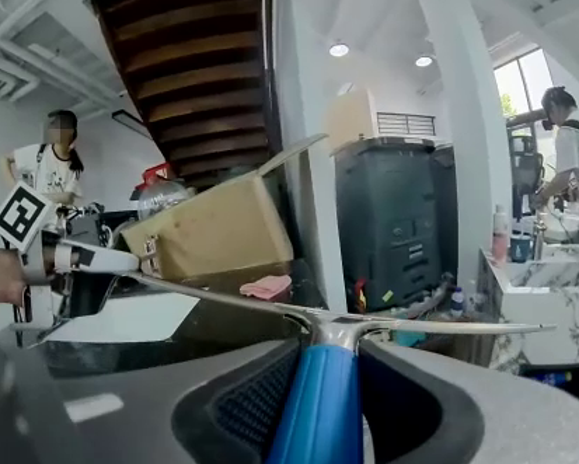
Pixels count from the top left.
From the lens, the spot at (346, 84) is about 462.4 centimetres away.
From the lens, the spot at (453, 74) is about 78.0 centimetres away.
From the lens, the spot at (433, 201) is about 101.8 centimetres away.
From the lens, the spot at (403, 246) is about 97.8 centimetres away.
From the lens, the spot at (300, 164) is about 116.1 centimetres away.
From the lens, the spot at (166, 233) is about 68.8 centimetres away.
